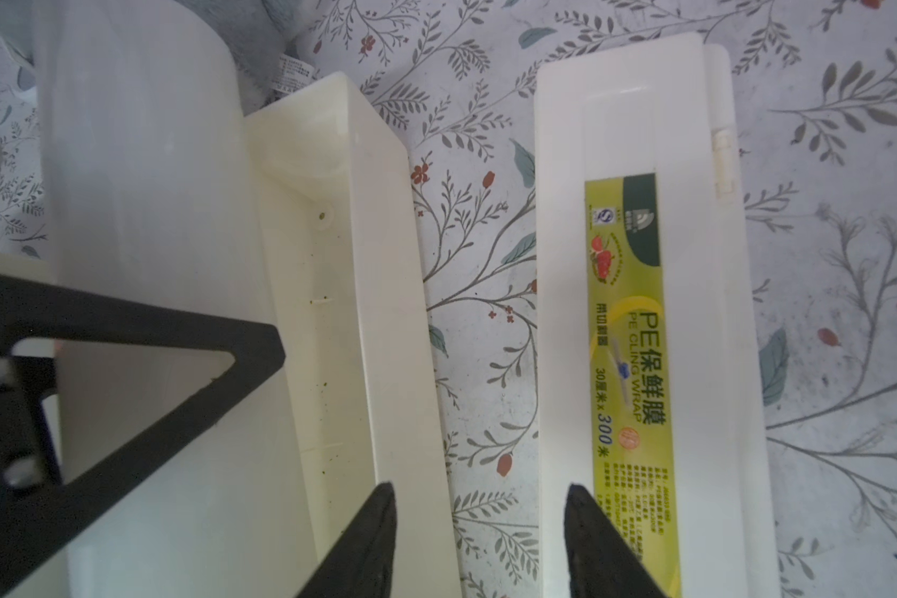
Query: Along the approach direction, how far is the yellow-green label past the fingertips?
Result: The gripper's remaining advance to be level with the yellow-green label is 0.049 m.
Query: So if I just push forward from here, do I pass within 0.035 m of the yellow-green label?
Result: no
